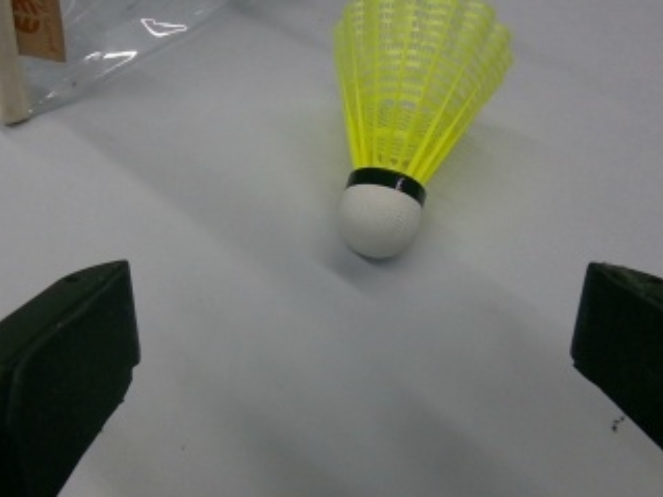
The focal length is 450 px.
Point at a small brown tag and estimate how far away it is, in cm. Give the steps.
Pixel: (40, 44)
Opposite edges: (17, 33), (61, 28)
Span in pixels = sqrt((61 - 17)**2 + (33 - 28)**2) = 44 px
Actual span ~ 1.7 cm
Distance from the camera = focal length * actual span / span in pixels = 450 * 1.7 / 44 = 17.4 cm
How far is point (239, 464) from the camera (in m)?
0.12
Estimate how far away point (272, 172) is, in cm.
17.6
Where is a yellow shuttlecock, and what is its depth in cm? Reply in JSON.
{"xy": [421, 48], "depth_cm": 14.1}
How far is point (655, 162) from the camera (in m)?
0.18
